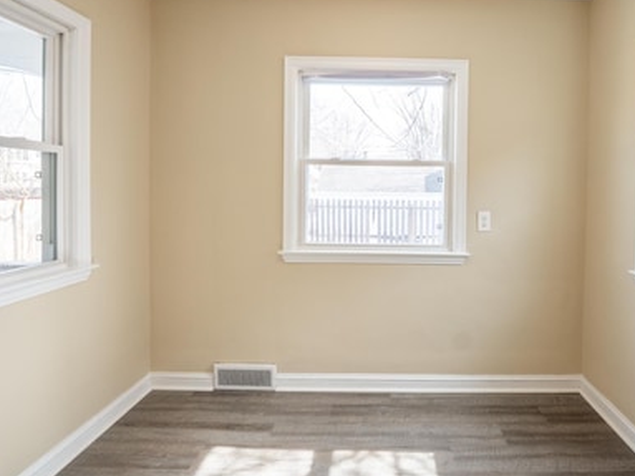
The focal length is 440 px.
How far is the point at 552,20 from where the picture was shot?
2604 millimetres

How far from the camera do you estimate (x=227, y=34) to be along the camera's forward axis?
282 cm

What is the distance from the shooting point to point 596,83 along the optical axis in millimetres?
2541

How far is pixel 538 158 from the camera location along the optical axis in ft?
8.92

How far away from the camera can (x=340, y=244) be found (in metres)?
2.97

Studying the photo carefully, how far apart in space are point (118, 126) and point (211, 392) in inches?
69.0

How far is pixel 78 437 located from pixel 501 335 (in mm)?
2455

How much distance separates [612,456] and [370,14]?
9.31 ft

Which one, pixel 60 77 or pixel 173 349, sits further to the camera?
pixel 173 349

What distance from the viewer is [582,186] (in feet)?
8.92

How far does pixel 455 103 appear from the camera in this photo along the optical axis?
2.74 metres

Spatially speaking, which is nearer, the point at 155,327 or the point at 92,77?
the point at 92,77

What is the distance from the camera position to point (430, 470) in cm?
220

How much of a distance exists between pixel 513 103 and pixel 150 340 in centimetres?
285

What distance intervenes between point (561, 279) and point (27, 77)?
3157 mm

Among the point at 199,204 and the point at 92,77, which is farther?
the point at 199,204

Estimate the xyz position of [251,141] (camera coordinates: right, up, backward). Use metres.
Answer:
(-0.41, 0.64, -2.90)

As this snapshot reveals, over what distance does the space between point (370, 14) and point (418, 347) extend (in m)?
2.19

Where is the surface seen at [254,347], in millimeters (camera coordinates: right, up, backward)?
(-389, -701, -3072)

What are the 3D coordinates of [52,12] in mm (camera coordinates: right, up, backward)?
(-1191, 1036, -2082)

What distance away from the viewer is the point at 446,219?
286cm
